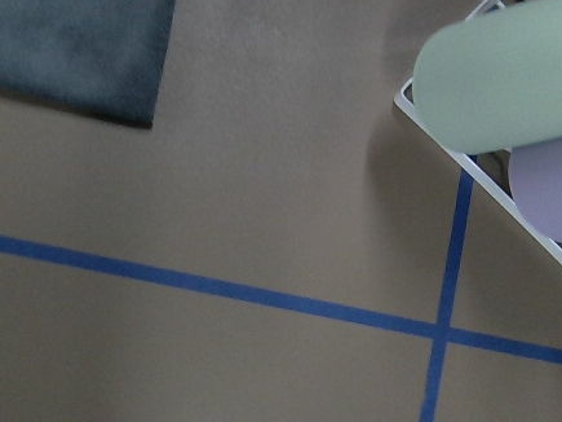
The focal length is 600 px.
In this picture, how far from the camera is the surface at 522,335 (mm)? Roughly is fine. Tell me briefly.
Estimated at 407 mm.
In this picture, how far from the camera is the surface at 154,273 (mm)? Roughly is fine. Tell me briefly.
Estimated at 369 mm.
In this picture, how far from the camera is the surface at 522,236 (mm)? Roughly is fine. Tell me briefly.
Estimated at 415 mm.
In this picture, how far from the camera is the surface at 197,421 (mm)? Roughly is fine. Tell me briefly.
Estimated at 364 mm.
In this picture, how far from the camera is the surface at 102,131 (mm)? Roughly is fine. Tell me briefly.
Estimated at 373 mm.
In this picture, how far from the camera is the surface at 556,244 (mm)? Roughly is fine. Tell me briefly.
Estimated at 411 mm.
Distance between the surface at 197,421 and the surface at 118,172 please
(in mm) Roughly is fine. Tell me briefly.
They're about 161 mm apart.
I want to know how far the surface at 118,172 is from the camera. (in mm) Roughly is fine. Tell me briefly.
372 mm.
